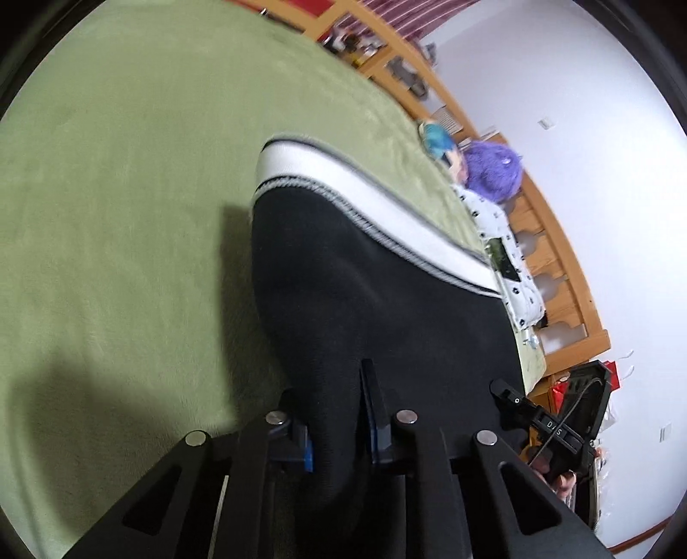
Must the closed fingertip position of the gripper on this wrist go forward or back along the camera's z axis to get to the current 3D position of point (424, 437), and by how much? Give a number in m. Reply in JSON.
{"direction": "back", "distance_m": 0.063}

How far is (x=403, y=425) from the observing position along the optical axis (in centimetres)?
7.4

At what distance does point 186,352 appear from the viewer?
0.392ft

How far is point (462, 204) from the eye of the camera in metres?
0.948

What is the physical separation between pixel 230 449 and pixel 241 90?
377 mm

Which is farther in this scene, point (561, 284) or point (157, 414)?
point (561, 284)

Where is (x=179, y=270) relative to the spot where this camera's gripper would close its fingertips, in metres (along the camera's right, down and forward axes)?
(-0.092, -0.051, 0.002)

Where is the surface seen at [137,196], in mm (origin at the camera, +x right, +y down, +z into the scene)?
(-130, -65, 123)

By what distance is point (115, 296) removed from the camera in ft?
0.327

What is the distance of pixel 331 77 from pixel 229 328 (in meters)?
0.745

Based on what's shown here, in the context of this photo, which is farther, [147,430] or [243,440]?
[147,430]

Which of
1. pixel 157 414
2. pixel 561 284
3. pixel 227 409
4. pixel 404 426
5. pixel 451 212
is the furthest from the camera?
pixel 561 284

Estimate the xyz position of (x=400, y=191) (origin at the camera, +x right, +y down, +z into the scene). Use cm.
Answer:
(11.3, -19.7, 45.4)

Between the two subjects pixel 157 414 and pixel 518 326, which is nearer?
pixel 157 414

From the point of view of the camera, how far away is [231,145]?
0.656 feet

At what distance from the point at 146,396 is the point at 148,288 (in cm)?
5.7

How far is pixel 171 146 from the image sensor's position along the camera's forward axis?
15.3 cm

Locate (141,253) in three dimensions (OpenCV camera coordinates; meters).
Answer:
(-0.112, -0.025, 0.118)

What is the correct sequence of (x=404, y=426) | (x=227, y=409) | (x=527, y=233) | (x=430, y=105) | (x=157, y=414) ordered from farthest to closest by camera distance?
(x=430, y=105), (x=527, y=233), (x=227, y=409), (x=157, y=414), (x=404, y=426)

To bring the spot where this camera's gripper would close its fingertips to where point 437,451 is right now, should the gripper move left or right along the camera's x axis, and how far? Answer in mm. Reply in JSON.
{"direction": "right", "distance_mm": 27}

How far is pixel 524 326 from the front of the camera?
0.801 metres

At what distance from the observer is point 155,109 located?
0.489 ft

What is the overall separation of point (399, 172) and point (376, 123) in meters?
0.206

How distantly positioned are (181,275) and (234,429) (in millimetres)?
90

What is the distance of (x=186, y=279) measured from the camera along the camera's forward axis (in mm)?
134

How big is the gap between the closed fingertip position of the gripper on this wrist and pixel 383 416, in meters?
0.052

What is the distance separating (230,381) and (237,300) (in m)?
0.049
